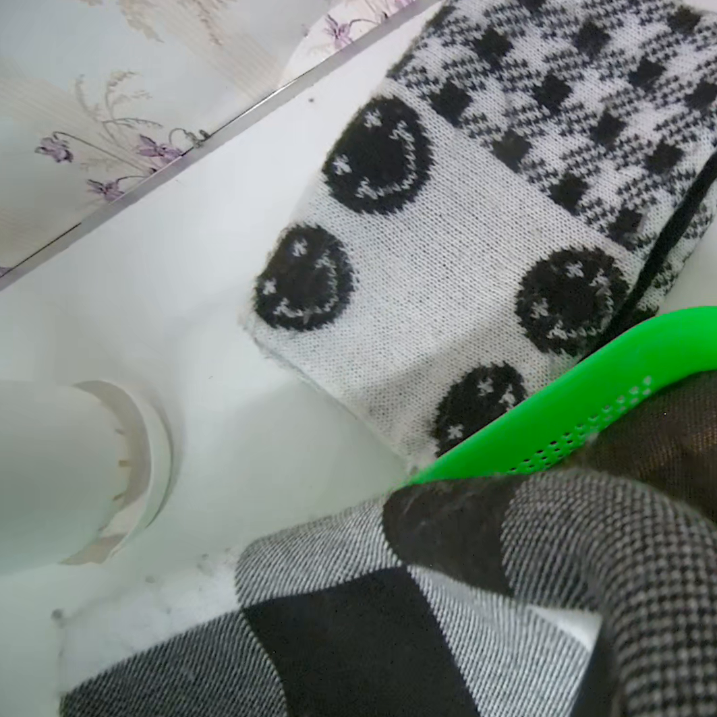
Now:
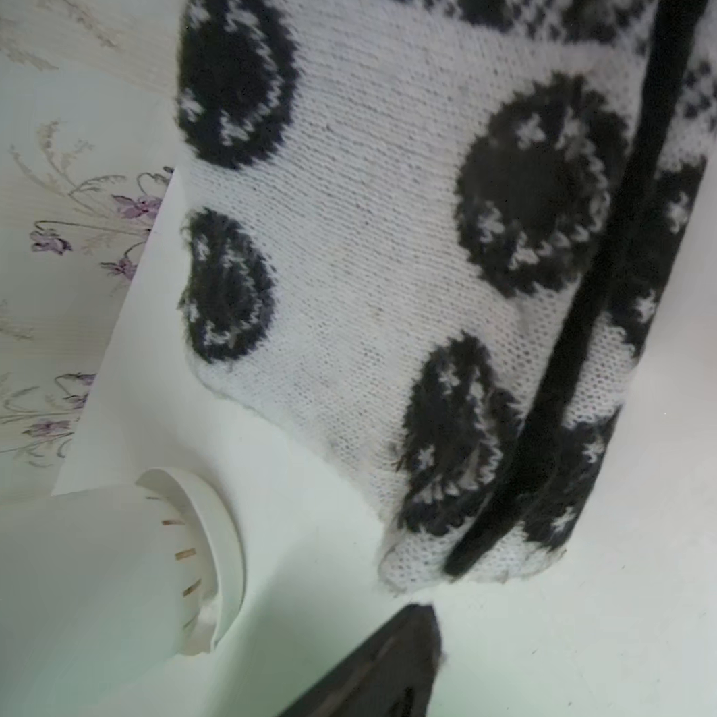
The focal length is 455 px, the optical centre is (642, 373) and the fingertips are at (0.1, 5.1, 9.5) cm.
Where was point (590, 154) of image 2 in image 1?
[608, 295]
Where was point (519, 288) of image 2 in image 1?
[551, 349]
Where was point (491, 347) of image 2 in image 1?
[525, 376]
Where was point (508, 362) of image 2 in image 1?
[535, 387]
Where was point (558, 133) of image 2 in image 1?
[592, 278]
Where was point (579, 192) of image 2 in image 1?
[598, 312]
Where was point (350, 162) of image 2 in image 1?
[448, 239]
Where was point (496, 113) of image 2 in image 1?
[557, 252]
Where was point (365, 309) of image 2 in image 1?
[428, 328]
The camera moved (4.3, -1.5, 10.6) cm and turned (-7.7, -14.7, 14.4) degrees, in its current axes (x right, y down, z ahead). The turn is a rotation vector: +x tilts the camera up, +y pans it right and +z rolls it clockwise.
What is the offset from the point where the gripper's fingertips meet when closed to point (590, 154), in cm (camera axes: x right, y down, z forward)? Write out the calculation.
In image 1: (608, 295)
Lens distortion: small
Without the rotation = (608, 295) rotated by (7.7, 14.7, -14.4) degrees = (698, 226)
Parallax in x = 698 − 590 = 108 px
Pixels from centre = 698 − 642 = 56 px
Depth = (focal length × move right − pixels from centre × move ahead) / parallax = (455 × 4.3 − 56 × 10.6) / 108 = (1956.5 − 593.6) / 108 = 1362.9 / 108 = 12.6 cm
Right of the camera ≈ -1.4 cm
Down from the camera ≈ -5.7 cm
From the fingertips = (right, down, depth) − fingertips = (-1.4, -5.7, 12.6) − (0.1, 5.1, 9.5) = (-1.5, -10.8, 3.1) cm
Would the fingertips close on that exact spot? no
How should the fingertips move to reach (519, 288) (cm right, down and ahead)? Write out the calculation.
In image 1: (551, 349)
Lens distortion: small
Without the rotation = (551, 349) rotated by (7.7, 14.7, -14.4) degrees = (657, 297)
Parallax in x = 657 − 519 = 138 px
Pixels from centre = 657 − 642 = 15 px
Depth = (focal length × move right − pixels from centre × move ahead) / parallax = (455 × 4.3 − 15 × 10.6) / 138 = (1956.5 − 159) / 138 = 1797.5 / 138 = 13.0 cm
Right of the camera = (x − centre x) × depth / focal length = (519 − 642) × 13.0 / 455 = -3.5 cm
Down from the camera = (y − centre y) × depth / focal length = (288 − 373) × 13.0 / 455 = -2.4 cm
From the fingertips = (right, down, depth) − fingertips = (-3.5, -2.4, 13.0) − (0.1, 5.1, 9.5) = (-3.6, -7.5, 3.5) cm
Would the fingertips close on that exact spot? no
